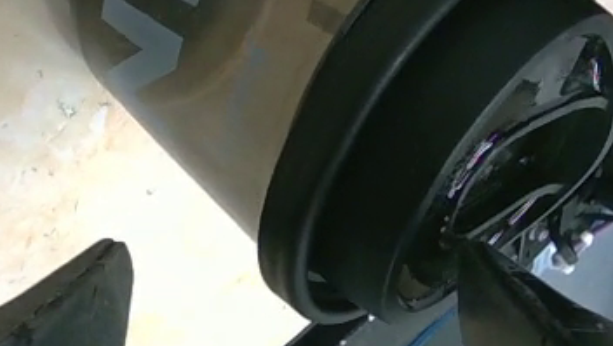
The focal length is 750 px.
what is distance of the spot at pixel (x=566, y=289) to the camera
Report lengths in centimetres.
64.0

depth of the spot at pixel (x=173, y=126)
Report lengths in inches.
6.1

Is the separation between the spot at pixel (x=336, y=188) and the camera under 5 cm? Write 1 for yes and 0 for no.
0

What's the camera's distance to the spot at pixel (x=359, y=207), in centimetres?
12.6

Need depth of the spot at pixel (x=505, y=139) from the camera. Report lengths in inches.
5.1

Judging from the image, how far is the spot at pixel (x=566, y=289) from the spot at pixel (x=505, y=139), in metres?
0.552

